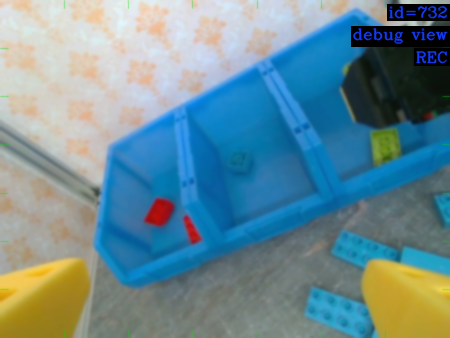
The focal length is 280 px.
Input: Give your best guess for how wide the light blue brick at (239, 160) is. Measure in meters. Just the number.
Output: 0.038
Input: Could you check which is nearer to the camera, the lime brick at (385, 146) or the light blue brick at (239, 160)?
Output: lime brick
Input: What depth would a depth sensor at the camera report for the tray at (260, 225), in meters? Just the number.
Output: 0.337
